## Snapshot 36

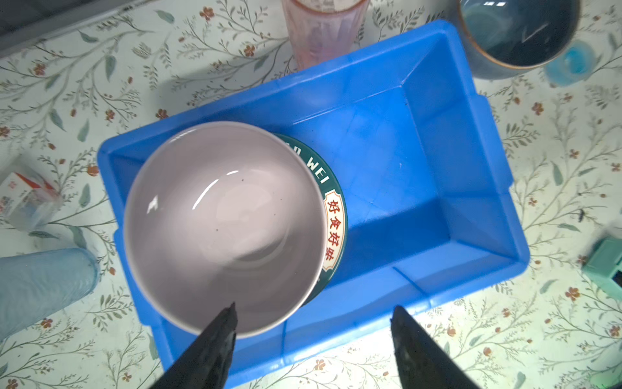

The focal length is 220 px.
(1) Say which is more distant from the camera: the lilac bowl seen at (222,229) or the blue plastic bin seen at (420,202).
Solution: the blue plastic bin
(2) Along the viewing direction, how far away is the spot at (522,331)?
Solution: 30.8 cm
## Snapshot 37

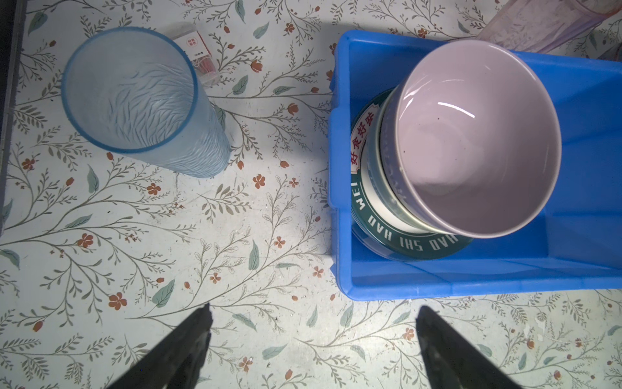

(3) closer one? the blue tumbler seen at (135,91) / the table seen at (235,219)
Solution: the blue tumbler
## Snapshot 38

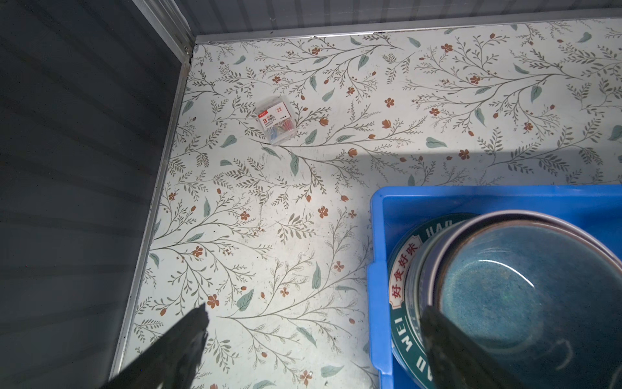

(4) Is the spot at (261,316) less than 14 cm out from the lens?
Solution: no
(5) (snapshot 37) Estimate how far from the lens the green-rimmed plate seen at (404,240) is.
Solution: 25.8 cm
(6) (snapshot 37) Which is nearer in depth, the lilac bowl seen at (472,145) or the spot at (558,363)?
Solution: the lilac bowl seen at (472,145)
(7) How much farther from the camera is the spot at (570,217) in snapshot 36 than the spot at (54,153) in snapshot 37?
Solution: 5.1 cm
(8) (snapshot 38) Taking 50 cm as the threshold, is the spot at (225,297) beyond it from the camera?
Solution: no
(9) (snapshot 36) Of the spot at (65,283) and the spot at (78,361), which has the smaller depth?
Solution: the spot at (65,283)
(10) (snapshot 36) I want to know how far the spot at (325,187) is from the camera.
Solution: 26.1 cm
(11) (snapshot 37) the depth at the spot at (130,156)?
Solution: 14.7 cm
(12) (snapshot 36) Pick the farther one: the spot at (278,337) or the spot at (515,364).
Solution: the spot at (515,364)
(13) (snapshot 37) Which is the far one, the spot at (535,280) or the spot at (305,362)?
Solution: the spot at (305,362)
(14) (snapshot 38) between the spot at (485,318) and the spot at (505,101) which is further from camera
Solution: the spot at (505,101)
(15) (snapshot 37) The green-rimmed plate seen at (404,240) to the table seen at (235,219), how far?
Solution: 20.9 cm
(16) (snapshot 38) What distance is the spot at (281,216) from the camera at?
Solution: 34.9 cm
